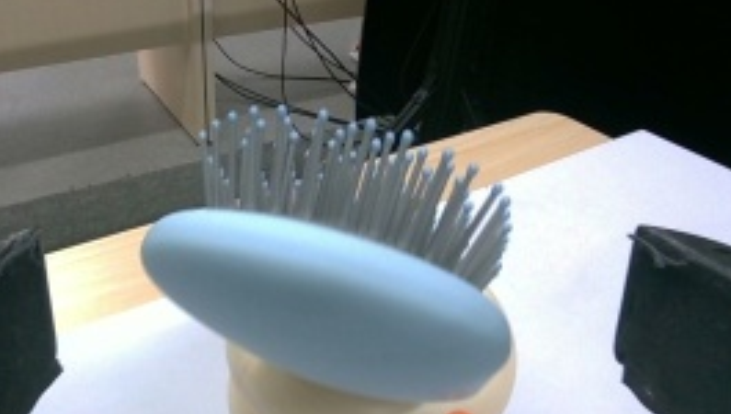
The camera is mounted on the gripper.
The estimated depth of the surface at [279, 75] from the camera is 217.5 cm.
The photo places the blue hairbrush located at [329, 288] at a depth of 8.7 cm.
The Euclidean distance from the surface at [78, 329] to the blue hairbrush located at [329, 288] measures 27.7 cm.
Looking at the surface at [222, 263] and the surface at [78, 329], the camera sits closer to the surface at [222, 263].
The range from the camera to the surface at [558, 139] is 60.4 cm.
